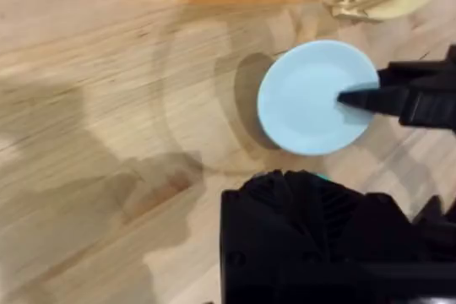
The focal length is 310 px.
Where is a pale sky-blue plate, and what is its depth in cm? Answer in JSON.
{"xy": [312, 125], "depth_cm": 30.2}
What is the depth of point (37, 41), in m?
0.224
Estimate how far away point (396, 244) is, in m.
0.132
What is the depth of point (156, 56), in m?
0.278
